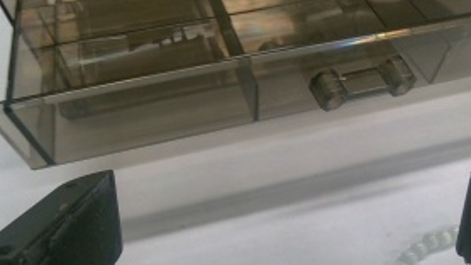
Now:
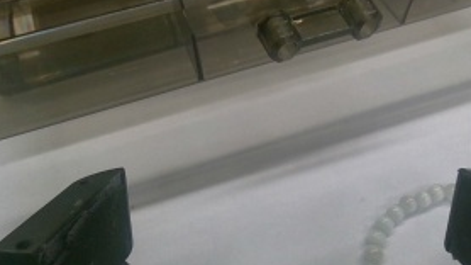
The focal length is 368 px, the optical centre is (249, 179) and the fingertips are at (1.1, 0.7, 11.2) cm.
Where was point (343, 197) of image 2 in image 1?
[371, 231]
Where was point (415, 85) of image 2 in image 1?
[439, 136]
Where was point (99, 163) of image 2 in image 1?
[153, 186]
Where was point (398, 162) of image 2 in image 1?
[422, 203]
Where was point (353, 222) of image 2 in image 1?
[381, 254]
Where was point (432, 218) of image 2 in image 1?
[453, 255]
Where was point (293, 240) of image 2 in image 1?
out of view
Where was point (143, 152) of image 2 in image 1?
[192, 178]
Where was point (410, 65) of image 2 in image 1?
[434, 117]
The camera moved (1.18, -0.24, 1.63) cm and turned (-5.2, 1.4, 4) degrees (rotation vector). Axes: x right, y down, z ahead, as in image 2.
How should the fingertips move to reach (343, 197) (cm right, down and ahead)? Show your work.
Same point in image 1: (371, 231)
Lens distortion: small
Corrected for the turn = (371, 231) rotated by (5.2, -1.4, -4) degrees = (362, 189)
Disparity in x = 362 - 343 = 19 px
Pixels from centre = 362 - 249 = 113 px
Depth = (focal length * move right - pixels from centre * move ahead) / disparity = (368 * 1.18 - 113 * 1.63) / 19 = (434.24 - 184.19) / 19 = 250.05 / 19 = 13.2 cm
Right of the camera = (x - centre x) * depth / focal length = (343 - 249) * 13.2 / 368 = 3.4 cm
Down from the camera = (y - centre y) * depth / focal length = (197 - 179) * 13.2 / 368 = 0.6 cm
Offset = (right, down, depth) - fingertips = (3.4, 0.6, 13.2) - (1.1, 0.7, 11.2) = (2.3, -0.1, 2.0) cm
Is that point where the fingertips would close? no
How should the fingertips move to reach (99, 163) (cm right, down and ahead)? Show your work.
Same point in image 1: (153, 186)
Lens distortion: small
Corrected for the turn = (153, 186) rotated by (5.2, -1.4, -4) degrees = (143, 160)
Disparity in x = 143 - 99 = 44 px
Pixels from centre = 143 - 249 = -106 px
Depth = (focal length * move right - pixels from centre * move ahead) / disparity = (368 * 1.18 - (-106) * 1.63) / 44 = (434.24 - (-172.78)) / 44 = 607.02 / 44 = 13.8 cm
Right of the camera = (x - centre x) * depth / focal length = (99 - 249) * 13.8 / 368 = -5.6 cm
Down from the camera = (y - centre y) * depth / focal length = (163 - 179) * 13.8 / 368 = -0.6 cm
Offset = (right, down, depth) - fingertips = (-5.6, -0.6, 13.8) - (1.1, 0.7, 11.2) = (-6.7, -1.3, 2.6) cm
Is that point where the fingertips would close? no
